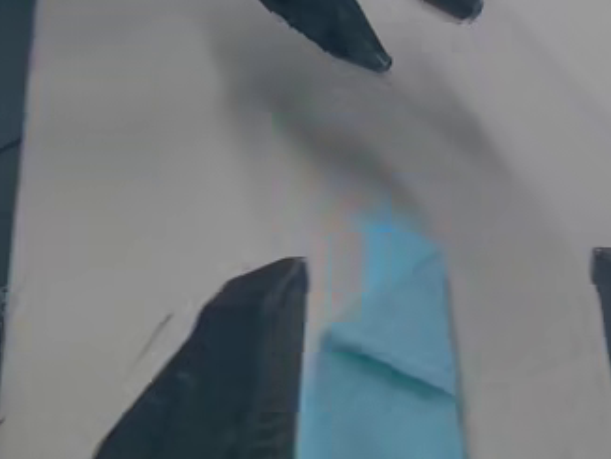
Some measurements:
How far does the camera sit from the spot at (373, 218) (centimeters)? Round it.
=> It's roughly 24cm from the lens.
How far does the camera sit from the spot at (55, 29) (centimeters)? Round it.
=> It's roughly 33cm from the lens.
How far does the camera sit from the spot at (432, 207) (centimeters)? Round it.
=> It's roughly 24cm from the lens.
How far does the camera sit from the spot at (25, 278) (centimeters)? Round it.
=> It's roughly 24cm from the lens.
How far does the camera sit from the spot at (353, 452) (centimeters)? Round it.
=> It's roughly 19cm from the lens.
